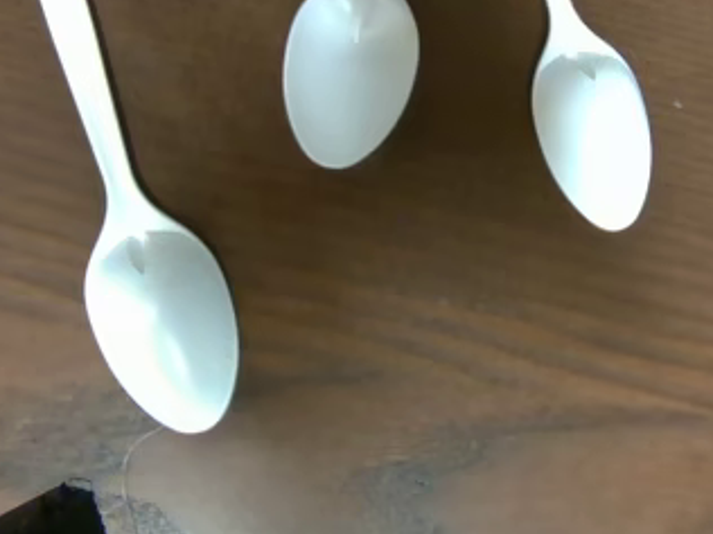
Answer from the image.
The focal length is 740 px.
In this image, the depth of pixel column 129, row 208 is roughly 211 millimetres.
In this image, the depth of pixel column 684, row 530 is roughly 219 millimetres.
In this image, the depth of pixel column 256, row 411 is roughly 212 millimetres.
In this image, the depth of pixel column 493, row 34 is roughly 226 millimetres.
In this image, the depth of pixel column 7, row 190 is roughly 212 millimetres.
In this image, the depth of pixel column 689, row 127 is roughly 228 millimetres.
